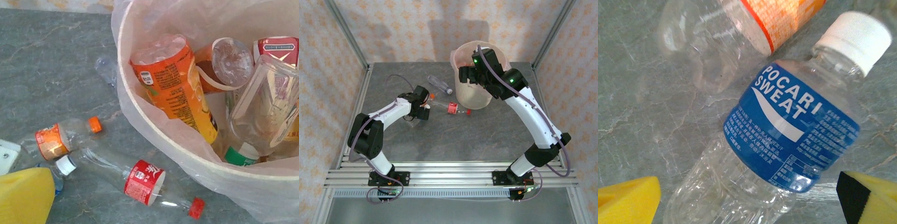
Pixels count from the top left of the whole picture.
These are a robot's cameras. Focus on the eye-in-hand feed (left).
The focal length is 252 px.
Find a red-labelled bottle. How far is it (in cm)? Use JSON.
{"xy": [142, 181], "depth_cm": 39.4}
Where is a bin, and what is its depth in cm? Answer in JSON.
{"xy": [188, 153], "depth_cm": 17.6}
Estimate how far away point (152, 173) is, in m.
0.402
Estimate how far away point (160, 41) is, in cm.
26.7
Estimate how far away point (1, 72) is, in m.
0.599
